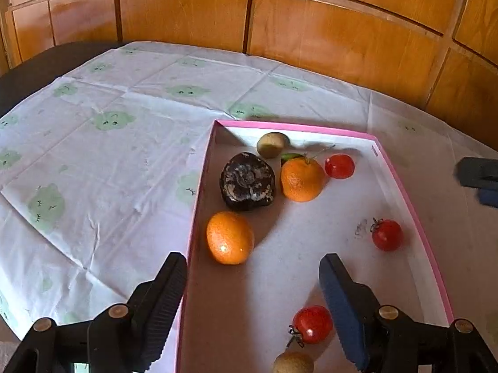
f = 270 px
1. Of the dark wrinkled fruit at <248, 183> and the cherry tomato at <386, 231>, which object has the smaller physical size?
the cherry tomato
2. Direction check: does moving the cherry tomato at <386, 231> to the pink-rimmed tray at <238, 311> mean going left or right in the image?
left
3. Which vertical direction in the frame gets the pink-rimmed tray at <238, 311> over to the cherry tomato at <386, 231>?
up
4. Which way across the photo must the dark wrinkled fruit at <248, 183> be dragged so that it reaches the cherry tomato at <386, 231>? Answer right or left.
right
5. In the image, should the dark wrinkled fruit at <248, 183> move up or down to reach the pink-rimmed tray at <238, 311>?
down
